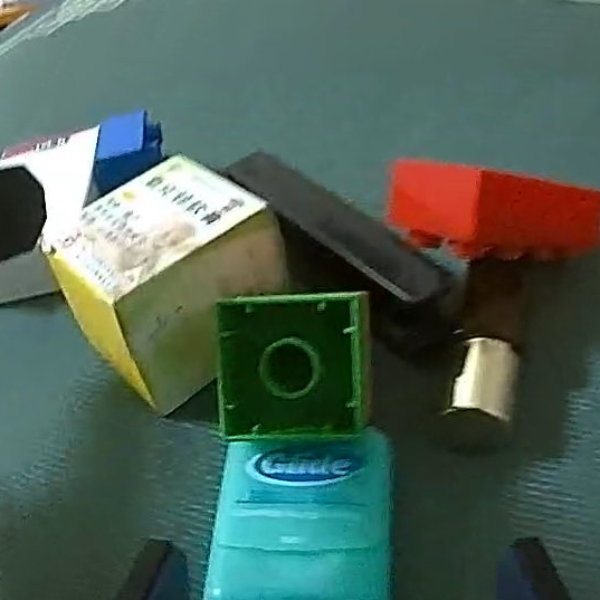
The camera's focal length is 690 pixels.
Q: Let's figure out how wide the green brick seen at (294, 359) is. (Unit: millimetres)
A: 34
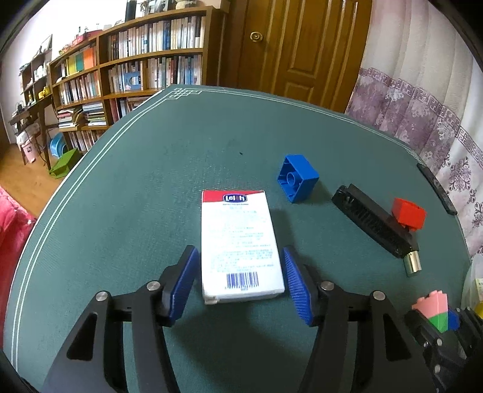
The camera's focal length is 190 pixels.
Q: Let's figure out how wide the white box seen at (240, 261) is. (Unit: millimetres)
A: 46
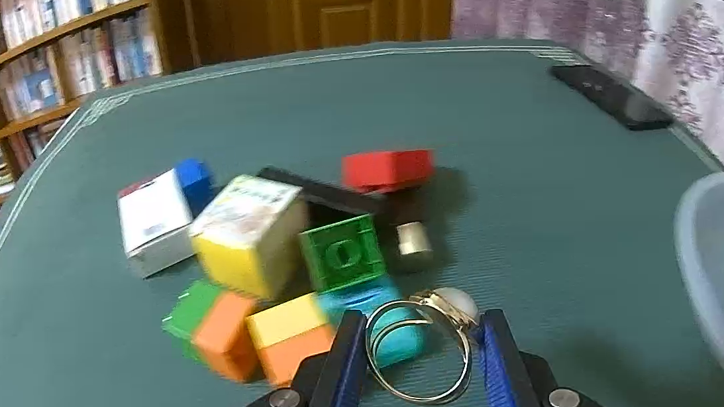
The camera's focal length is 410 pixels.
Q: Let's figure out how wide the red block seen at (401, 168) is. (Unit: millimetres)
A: 24
